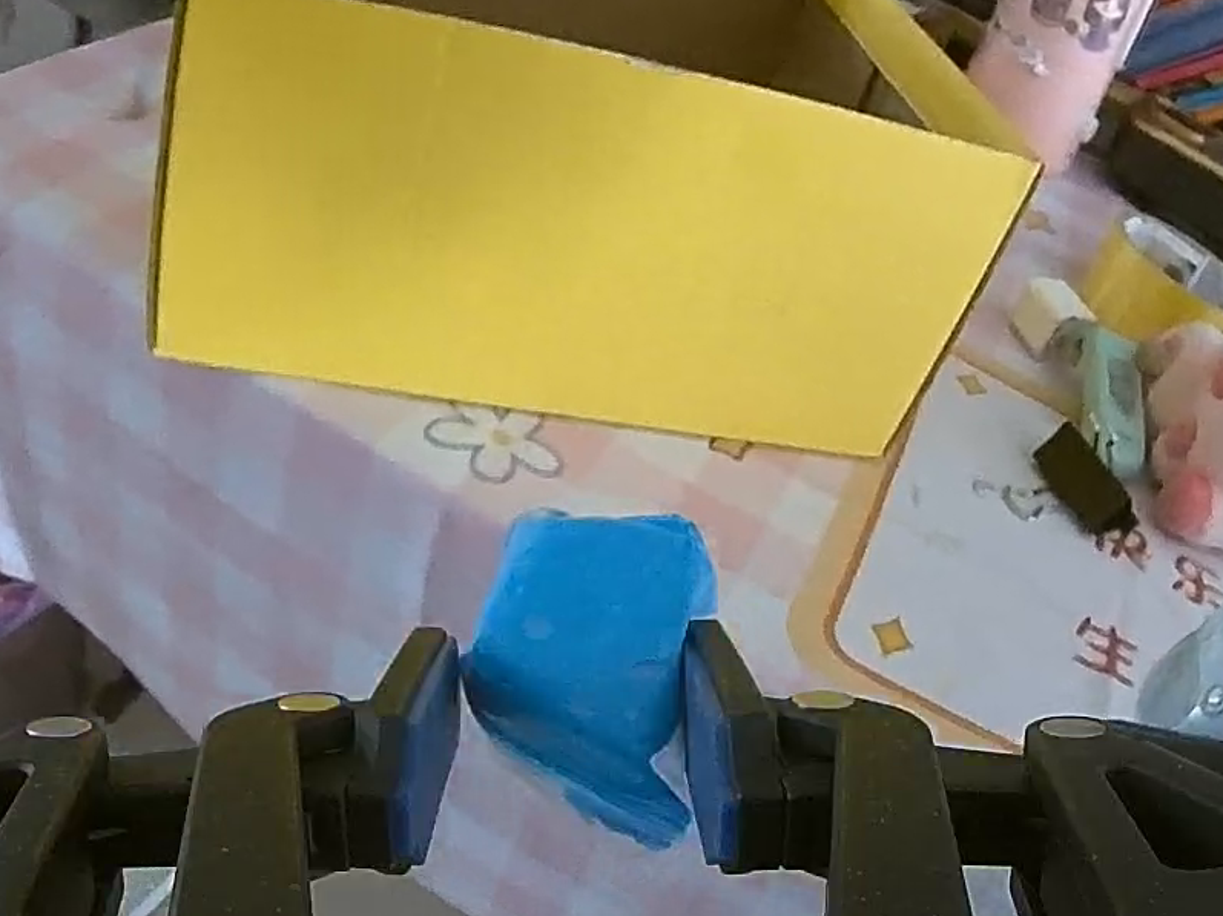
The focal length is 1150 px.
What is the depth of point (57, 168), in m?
0.385
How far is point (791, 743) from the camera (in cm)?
10.2
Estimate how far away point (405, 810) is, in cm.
10.1
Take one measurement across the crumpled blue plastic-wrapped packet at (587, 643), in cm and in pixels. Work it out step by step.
Physical size ≈ 3.9 cm
Endpoints: (570, 801), (602, 516)
Size in pixels = √((602 − 570)² + (801 − 516)²) = 287 px
